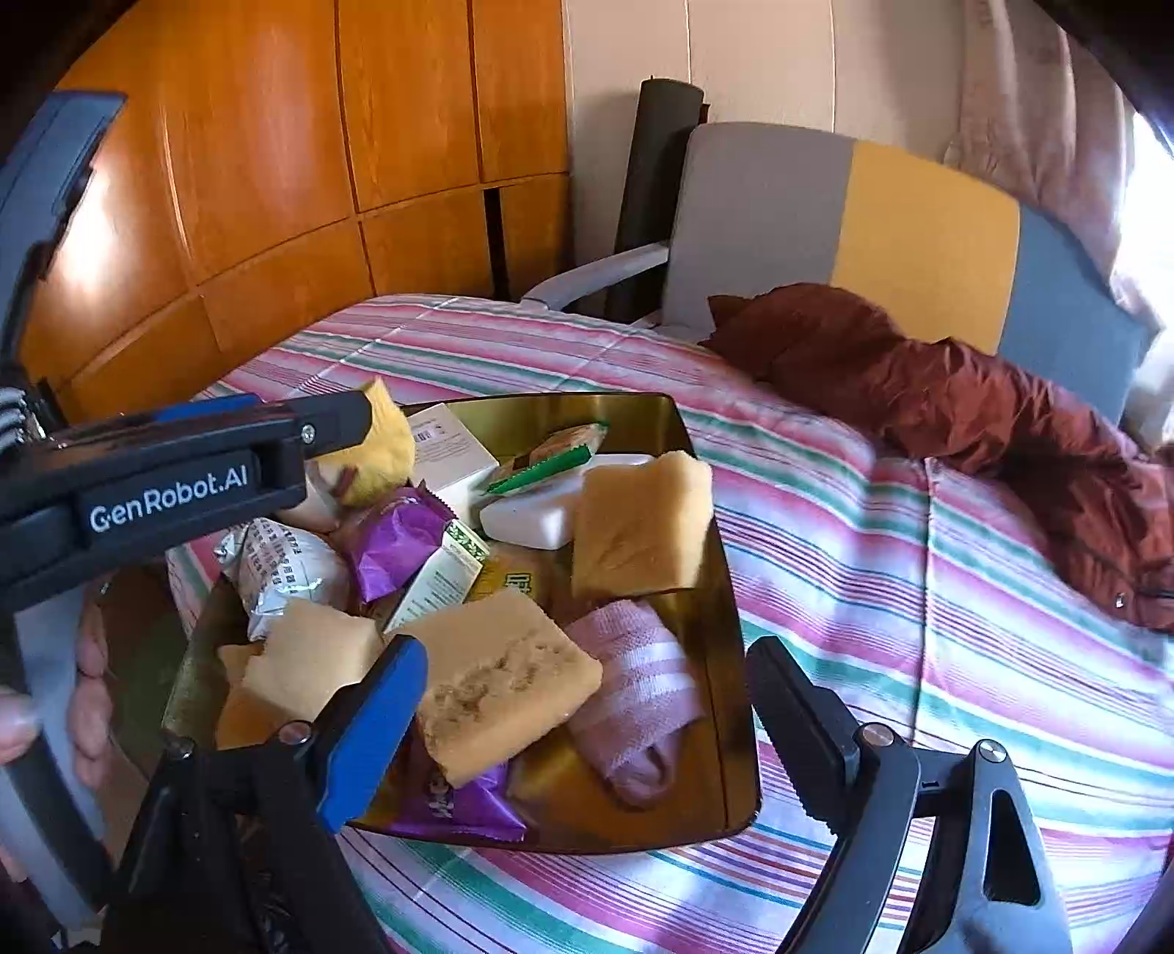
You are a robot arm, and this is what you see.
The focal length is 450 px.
[request] For the red cloth @ column 952, row 402 to reach the gold tray @ column 569, row 809, which depth direction relative to the camera is needed: farther or closer?
[reply] closer
[request] The red cloth @ column 952, row 402 is fixed in place; which horizontal direction should the gold tray @ column 569, row 809 be shifted to reach it?
[reply] right
[request] In the picture, would the red cloth @ column 952, row 402 be moved right or left to get to the purple packet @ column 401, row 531?
[reply] left
[request] Would you say the yellow sponge block @ column 642, row 521 is wider than 30 millimeters?
[reply] yep
